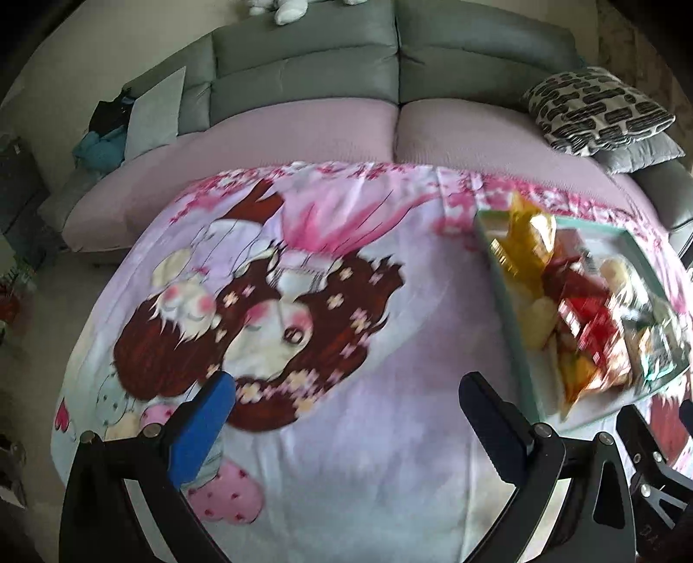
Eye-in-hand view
Query: In this image, which is closer: the point at (409, 284) or the point at (251, 406)? Answer in a sentence.
Result: Between the point at (409, 284) and the point at (251, 406), the one that comes first in depth is the point at (251, 406).
Query: In this image, which is closer: the point at (365, 293) or the point at (562, 273)? Answer in a sentence.
Result: Between the point at (365, 293) and the point at (562, 273), the one that comes first in depth is the point at (562, 273).
Query: In this image, which is closer: the point at (269, 422) or the point at (262, 315)? Answer in a sentence.
Result: Between the point at (269, 422) and the point at (262, 315), the one that comes first in depth is the point at (269, 422).
Query: How far does the point at (275, 347) lie from the point of view of this shot (centimetres)? Tell me briefly.
Result: The point at (275, 347) sits 21.8 centimetres from the camera.
Query: Length of the straight line joining the point at (409, 284) and the point at (562, 273) (centimetres)? Answer in a sentence.
Result: Taking depth into account, the point at (409, 284) and the point at (562, 273) are 13.9 centimetres apart.
Query: how far is the point at (269, 422) from the point at (275, 347) in real life
(Unit: centimetres) Answer in a sentence.
Result: The segment joining the point at (275, 347) and the point at (269, 422) has a length of 6.4 centimetres.
